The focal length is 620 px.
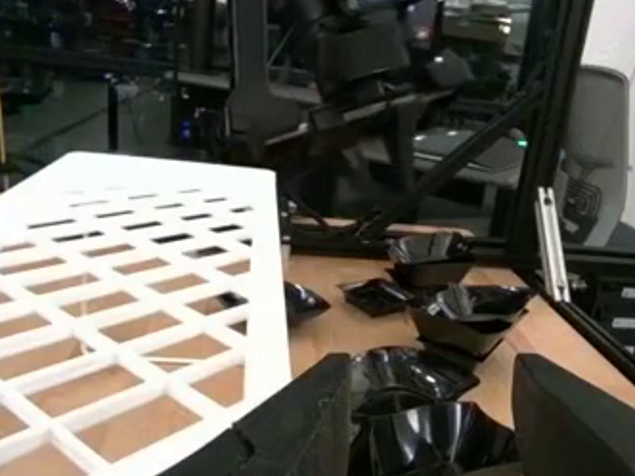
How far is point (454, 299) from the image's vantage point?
536 millimetres

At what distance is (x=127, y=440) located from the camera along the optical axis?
378mm

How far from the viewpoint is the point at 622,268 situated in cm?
79.8

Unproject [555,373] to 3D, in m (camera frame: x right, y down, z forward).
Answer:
(0.036, 0.021, 0.090)

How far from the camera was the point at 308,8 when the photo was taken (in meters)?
0.485

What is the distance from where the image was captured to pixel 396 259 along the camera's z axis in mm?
654

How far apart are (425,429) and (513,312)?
209mm

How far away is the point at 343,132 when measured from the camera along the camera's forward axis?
49.1 cm

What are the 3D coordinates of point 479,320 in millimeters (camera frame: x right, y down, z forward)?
(134, 68, 499)

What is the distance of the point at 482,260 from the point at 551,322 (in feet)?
0.558

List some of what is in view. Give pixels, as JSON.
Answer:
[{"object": "white tray", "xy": [48, 320]}]

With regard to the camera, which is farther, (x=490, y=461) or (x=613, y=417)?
(x=490, y=461)

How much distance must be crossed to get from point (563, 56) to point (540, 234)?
0.705ft

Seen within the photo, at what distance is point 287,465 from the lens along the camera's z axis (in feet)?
0.211

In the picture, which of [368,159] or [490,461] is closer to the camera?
[490,461]

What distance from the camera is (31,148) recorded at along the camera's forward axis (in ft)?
12.058

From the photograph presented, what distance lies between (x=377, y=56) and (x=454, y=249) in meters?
0.274

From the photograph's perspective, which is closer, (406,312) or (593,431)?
(593,431)
